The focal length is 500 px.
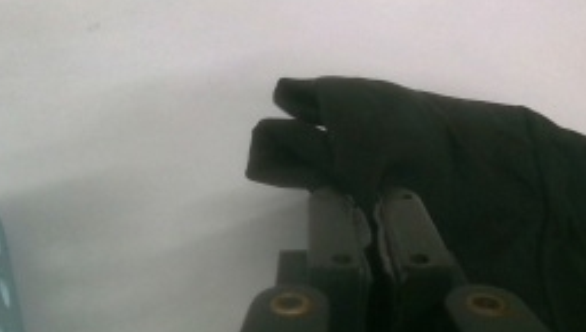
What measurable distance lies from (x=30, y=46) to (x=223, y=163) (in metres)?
0.08

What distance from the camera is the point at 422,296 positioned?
3.08 inches

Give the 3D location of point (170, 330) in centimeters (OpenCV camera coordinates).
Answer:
(-4.0, 5.4, 16.0)

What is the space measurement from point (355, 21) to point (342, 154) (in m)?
0.11

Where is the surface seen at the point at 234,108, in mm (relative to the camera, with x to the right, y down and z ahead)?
(-23, -22, 198)

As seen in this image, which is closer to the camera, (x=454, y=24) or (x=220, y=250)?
(x=220, y=250)

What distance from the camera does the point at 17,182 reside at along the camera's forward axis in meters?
0.17

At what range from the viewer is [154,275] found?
6.50 inches

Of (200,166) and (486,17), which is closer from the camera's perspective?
(200,166)

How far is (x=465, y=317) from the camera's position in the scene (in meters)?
0.07

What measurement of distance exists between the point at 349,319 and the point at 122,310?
10.4 cm

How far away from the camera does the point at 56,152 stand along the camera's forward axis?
0.17 metres

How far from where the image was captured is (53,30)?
18.9cm

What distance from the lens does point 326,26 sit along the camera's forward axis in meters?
0.23

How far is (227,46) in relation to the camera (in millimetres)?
208

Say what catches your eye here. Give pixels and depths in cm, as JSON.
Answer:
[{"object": "garment", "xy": [559, 204], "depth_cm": 22.9}]

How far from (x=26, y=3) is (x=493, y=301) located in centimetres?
19.2

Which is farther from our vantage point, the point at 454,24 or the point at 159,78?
the point at 454,24
